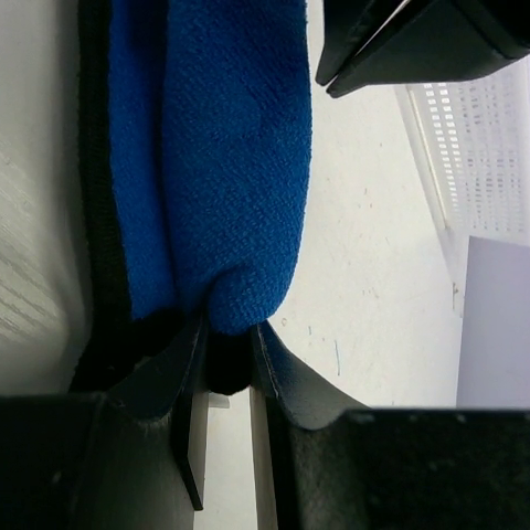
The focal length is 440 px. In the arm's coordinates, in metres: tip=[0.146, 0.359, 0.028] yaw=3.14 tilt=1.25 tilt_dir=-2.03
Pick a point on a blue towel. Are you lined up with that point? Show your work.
Blue towel: pixel (210, 124)
Spot straight below the gripper: (182, 324)
Error right in the image: about -0.028 m (measured in the arm's xy plane; from this camera angle, the point appears right of the landing spot)
Error up in the image: about 0.057 m
Image right, in the arm's axes = (cos(yaw), sin(yaw)) = (cos(3.14), sin(3.14)) = (-1.000, 0.002)
Image up, in the arm's axes = (-sin(yaw), cos(yaw)) = (-0.002, -1.000)
Move = error right * image right + error up * image up = -0.028 * (-1.000, 0.002) + 0.057 * (-0.002, -1.000) = (0.028, -0.057) m
Goal = tip + move = (0.146, 0.359) + (0.028, -0.057) = (0.174, 0.302) m
Length of the move = sqrt(0.028^2 + (-0.057)^2) = 0.064 m
Lined up (within 0.02 m)? 0.064 >= 0.02, so no
